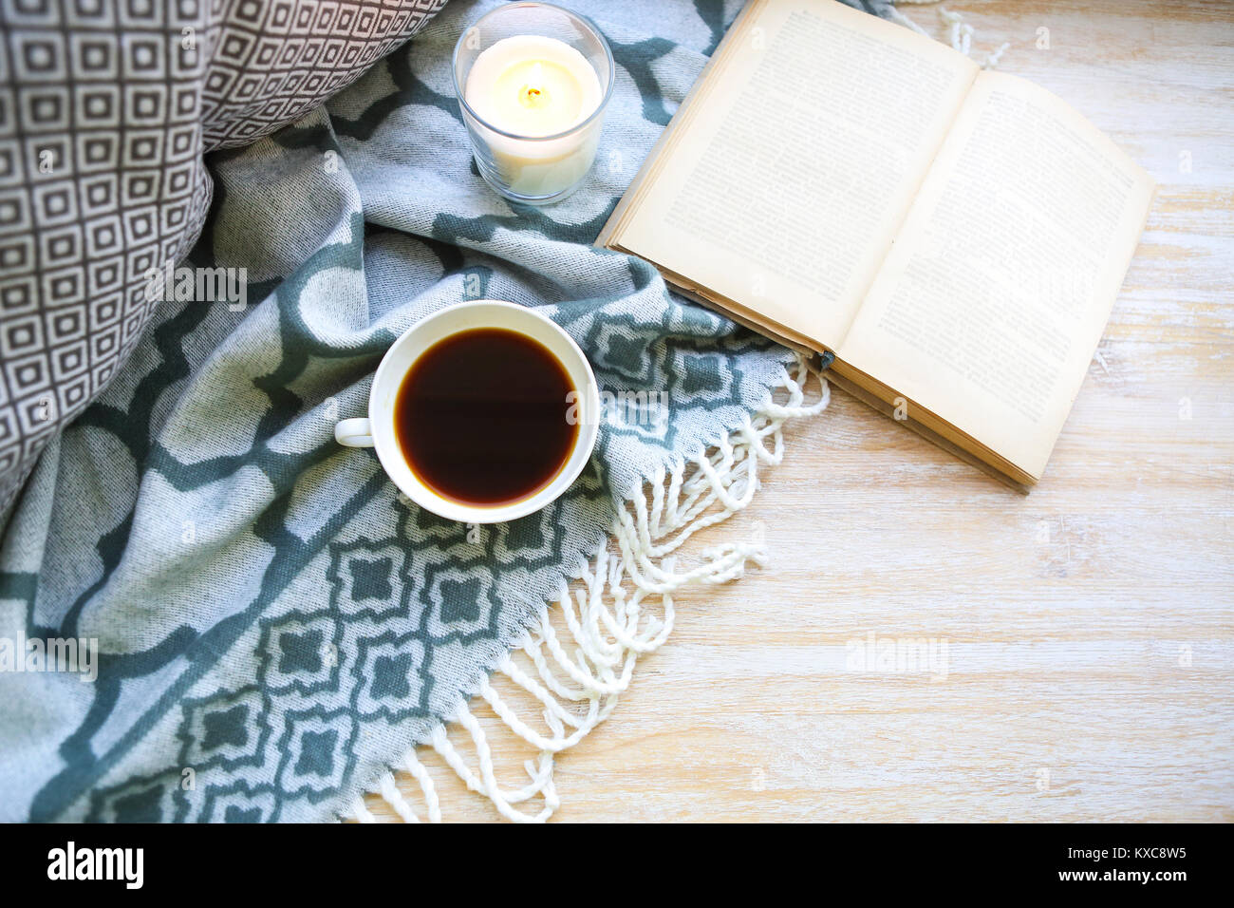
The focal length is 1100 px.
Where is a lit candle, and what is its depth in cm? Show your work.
Location: (535, 111)
Endpoints: (518, 35), (554, 192)
Size in pixels = √((554 − 518)² + (192 − 35)²) = 161 px
Real size ≈ 7.3 cm
Distance = focal length × real size ÷ size in pixels = 1100 × 7.3 ÷ 161 = 49.9 cm
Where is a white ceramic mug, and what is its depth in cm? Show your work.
Location: (420, 344)
Endpoints: (334, 438), (593, 376)
Size in pixels = √((593 − 334)² + (438 − 376)²) = 266 px
Real size ≈ 11.3 cm
Distance = focal length × real size ÷ size in pixels = 1100 × 11.3 ÷ 266 = 46.7 cm
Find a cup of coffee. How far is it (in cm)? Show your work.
Location: (480, 411)
Endpoints: (334, 436), (599, 391)
Size in pixels = √((599 − 334)² + (436 − 391)²) = 269 px
Real size ≈ 11.5 cm
Distance = focal length × real size ÷ size in pixels = 1100 × 11.5 ÷ 269 = 47.0 cm
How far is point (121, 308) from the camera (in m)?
0.436
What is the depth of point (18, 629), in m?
0.449
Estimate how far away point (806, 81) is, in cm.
52.9
